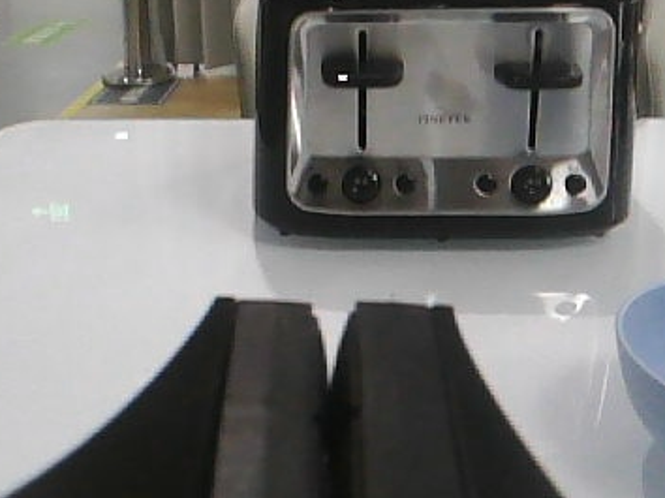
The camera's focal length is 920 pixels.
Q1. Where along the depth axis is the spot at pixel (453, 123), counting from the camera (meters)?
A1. 0.612 m

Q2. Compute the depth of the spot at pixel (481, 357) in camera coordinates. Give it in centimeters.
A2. 51.6 cm

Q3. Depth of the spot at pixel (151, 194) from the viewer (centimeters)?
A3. 74.6 cm

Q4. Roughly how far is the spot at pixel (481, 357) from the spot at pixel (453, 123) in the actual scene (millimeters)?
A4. 173 mm

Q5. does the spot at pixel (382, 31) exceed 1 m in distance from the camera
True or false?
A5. false

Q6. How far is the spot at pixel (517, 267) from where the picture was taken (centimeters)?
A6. 62.0 cm

